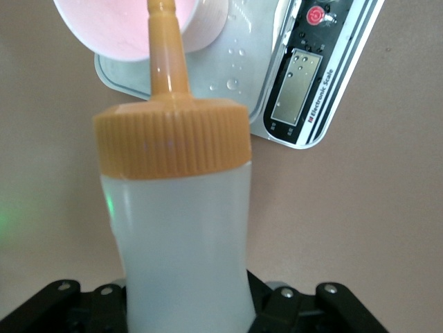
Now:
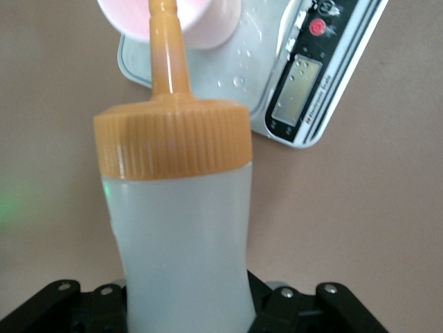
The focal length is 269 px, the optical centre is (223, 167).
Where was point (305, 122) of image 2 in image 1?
[307, 121]
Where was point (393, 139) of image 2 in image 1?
[402, 131]
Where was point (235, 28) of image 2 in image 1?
[224, 25]
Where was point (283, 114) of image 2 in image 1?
[283, 114]
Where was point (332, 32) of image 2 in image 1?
[332, 20]
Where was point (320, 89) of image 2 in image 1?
[322, 85]
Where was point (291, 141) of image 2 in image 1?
[293, 141]
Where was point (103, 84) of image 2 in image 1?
[84, 92]
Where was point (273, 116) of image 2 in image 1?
[272, 117]
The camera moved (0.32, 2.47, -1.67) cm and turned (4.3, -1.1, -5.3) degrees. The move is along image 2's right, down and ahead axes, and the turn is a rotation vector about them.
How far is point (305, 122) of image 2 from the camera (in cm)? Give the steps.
Same point in image 1: (307, 121)
Lens distortion: small
Corrected for the turn = (307, 121) rotated by (-4.3, 1.1, 5.3) degrees = (315, 149)
Shift in y = 149 - 122 = 27 px
Pixels from centre = 149 - 167 = -18 px
Depth = (focal length * move down - pixels from centre * move ahead) / shift = (269 * 2.47 - (-18) * (-1.67)) / 27 = (664.43 - 30.06) / 27 = 634.37 / 27 = 23.5 cm
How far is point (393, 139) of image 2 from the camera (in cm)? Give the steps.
Same point in image 1: (402, 131)
Lens distortion: small
Corrected for the turn = (402, 131) rotated by (-4.3, 1.1, 5.3) degrees = (410, 168)
Shift in y = 168 - 139 = 29 px
Pixels from centre = 168 - 167 = 1 px
Depth = (focal length * move down - pixels from centre * move ahead) / shift = (269 * 2.47 - 1 * (-1.67)) / 29 = (664.43 - (-1.67)) / 29 = 666.1 / 29 = 23.0 cm
